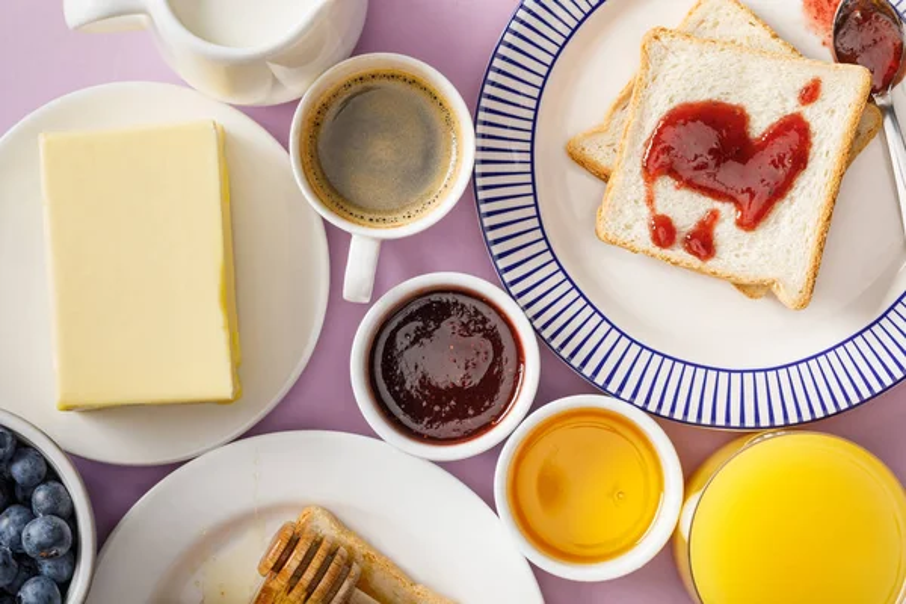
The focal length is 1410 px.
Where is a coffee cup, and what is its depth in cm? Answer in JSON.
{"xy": [381, 153], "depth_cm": 62.6}
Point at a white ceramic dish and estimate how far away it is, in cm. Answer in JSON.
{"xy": [396, 304], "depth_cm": 61.3}
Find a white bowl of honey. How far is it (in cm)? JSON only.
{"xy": [589, 488], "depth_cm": 62.8}
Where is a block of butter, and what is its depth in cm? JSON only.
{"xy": [141, 266], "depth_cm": 60.9}
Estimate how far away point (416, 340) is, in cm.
62.1
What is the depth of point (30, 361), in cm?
62.4
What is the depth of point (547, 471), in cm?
62.9
